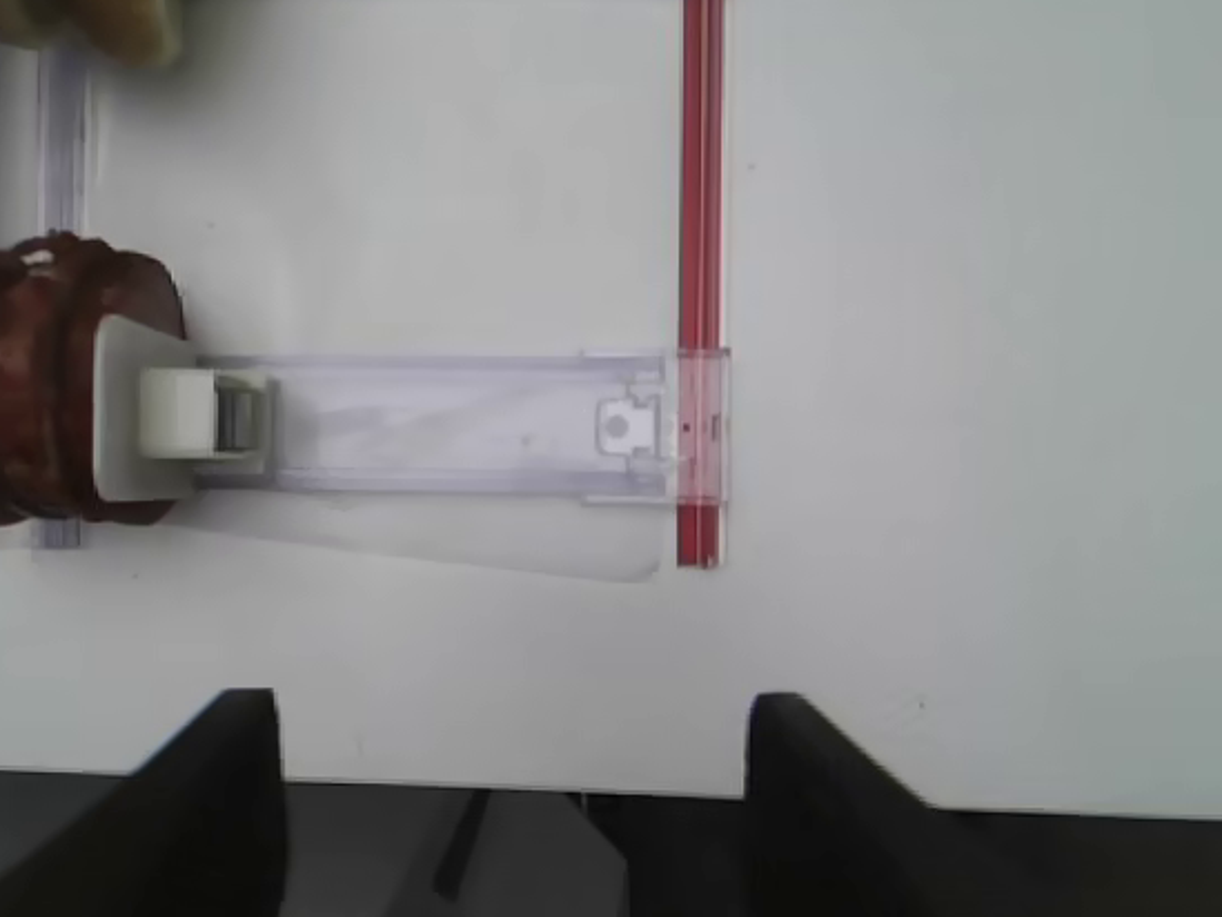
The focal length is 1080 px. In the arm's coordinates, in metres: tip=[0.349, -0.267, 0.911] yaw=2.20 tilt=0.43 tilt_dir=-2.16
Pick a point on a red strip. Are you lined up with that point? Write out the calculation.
Red strip: pixel (704, 332)
Where the gripper would land: (605, 621)
Error right in the picture ~ 0.025 m
Error up in the picture ~ 0.071 m
Picture right, in the arm's axes = (cos(yaw), sin(yaw)) = (cos(2.20), sin(2.20)) = (-0.589, 0.808)
Picture up, in the arm's axes = (-sin(yaw), cos(yaw)) = (-0.808, -0.589)
Move = error right * picture right + error up * picture up = 0.025 * (-0.589, 0.808) + 0.071 * (-0.808, -0.589) = (-0.072, -0.022) m
New position = tip + move = (0.349, -0.267) + (-0.072, -0.022) = (0.277, -0.289) m
Length of the move = sqrt((-0.072)**2 + (-0.022)**2) = 0.075 m
Lined up (within 0.02 m)? 0.075 >= 0.02, so no
